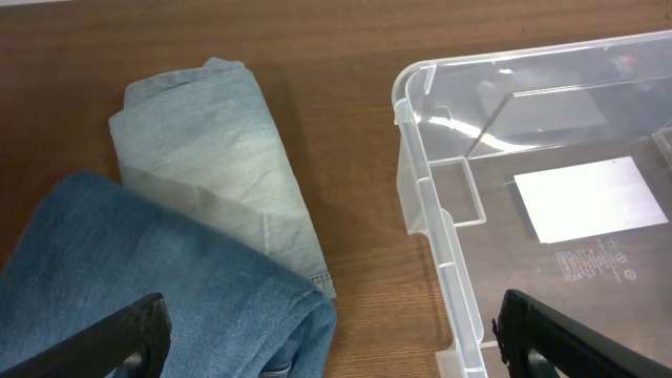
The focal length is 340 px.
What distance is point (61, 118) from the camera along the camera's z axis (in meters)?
0.393

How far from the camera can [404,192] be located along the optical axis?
33.0 cm

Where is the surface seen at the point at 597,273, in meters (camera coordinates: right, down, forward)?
(0.235, 0.075, 0.304)

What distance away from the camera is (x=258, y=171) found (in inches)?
12.27

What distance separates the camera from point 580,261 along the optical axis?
1.013 feet

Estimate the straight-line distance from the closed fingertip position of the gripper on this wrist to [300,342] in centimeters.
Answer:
18.3

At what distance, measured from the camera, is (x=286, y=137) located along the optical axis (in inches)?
14.69

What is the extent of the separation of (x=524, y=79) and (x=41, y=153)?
488mm

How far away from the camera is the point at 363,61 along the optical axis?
41.1 cm

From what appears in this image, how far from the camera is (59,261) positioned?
24.4 cm

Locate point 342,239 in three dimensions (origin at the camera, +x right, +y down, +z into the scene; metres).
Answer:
(0.005, 0.047, 0.327)

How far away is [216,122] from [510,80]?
251 millimetres

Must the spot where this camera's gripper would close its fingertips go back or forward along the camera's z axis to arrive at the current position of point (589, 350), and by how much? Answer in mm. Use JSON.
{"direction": "back", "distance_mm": 32}

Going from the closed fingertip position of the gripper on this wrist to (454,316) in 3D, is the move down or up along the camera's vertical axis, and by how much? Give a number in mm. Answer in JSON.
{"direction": "down", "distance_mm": 31}

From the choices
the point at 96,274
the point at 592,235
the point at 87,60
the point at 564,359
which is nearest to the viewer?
the point at 564,359

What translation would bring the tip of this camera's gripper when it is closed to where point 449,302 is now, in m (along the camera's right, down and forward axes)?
(0.060, 0.025, 0.083)

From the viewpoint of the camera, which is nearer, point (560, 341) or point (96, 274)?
point (560, 341)

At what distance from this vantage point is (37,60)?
16.91 inches

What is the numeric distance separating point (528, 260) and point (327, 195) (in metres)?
0.198

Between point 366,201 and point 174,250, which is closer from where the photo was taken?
point 174,250

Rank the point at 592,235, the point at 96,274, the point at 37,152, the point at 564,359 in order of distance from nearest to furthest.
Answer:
1. the point at 564,359
2. the point at 96,274
3. the point at 592,235
4. the point at 37,152

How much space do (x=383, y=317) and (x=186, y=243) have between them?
17.5 cm

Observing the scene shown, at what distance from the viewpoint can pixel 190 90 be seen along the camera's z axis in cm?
32.2

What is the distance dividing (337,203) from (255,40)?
0.245m

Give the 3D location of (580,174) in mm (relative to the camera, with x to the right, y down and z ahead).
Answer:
(246, -16, 341)

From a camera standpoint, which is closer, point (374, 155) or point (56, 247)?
point (56, 247)

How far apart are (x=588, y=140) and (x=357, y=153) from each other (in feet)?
0.790
